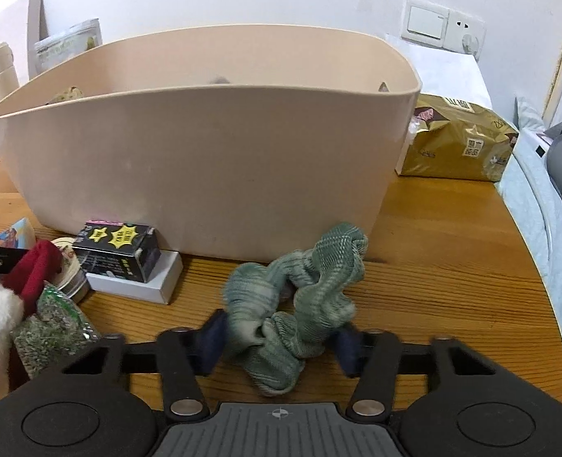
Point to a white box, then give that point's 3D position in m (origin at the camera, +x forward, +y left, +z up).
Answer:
(132, 288), at (0.162, 0.086, -0.034)

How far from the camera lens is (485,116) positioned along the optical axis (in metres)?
0.244

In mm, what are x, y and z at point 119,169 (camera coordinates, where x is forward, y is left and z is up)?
(133, 78, 29)

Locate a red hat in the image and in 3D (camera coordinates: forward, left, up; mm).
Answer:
(36, 267), at (140, 146, -21)

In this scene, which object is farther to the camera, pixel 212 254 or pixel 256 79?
pixel 256 79

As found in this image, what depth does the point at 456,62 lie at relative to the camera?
27.1 centimetres

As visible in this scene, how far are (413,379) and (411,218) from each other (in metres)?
0.130

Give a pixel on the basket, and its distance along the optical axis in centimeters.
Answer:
(200, 155), 12.3 centimeters

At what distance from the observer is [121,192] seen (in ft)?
0.479

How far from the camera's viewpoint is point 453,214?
23.4 cm

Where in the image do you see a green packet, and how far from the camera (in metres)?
(51, 327), 0.120 metres

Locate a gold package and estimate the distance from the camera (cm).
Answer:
(455,142), 23.5 cm

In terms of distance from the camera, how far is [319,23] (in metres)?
0.464

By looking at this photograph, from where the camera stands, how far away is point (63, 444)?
3.5 cm

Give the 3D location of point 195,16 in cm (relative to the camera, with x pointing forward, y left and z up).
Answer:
(46.6, 15.9, 40.3)

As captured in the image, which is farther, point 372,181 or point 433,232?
point 433,232

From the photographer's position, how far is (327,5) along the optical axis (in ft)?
1.436

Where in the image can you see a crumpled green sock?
(303, 286)

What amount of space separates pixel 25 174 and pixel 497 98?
756mm

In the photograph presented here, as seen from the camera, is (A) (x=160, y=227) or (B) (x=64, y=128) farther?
(A) (x=160, y=227)

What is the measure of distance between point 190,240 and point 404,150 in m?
0.193

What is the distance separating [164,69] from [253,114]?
0.782ft

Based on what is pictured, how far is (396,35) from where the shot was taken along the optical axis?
1.502 ft
